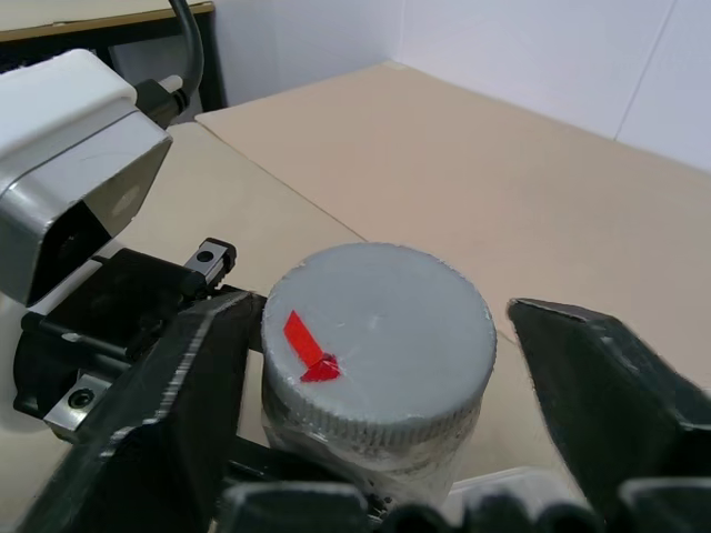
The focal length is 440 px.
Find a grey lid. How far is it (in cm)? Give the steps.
Position in the image: (389, 354)
Endpoints: (263, 343), (496, 343)
Size in the image = 496 − 263 = 233 px
Real size ≈ 4.7 cm
Distance = focal length × real size / size in the image = 440 × 4.7 / 233 = 8.9 cm
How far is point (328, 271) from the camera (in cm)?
9.6
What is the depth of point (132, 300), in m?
0.130
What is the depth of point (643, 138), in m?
0.545
